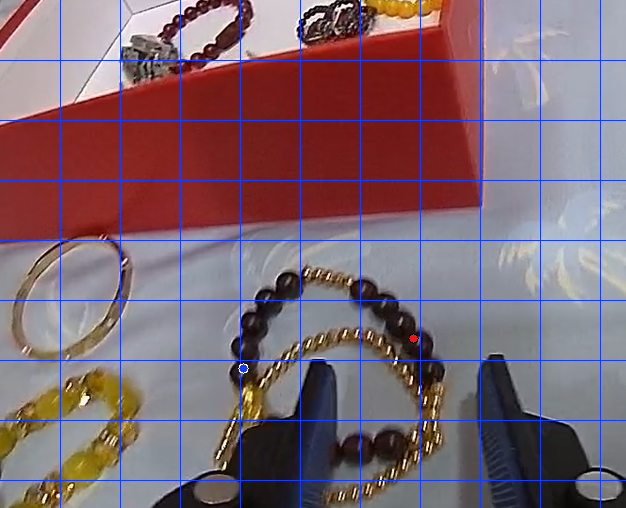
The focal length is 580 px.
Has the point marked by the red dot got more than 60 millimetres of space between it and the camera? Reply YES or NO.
YES
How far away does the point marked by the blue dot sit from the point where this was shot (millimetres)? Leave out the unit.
160
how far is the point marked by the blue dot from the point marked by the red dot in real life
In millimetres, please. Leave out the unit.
48
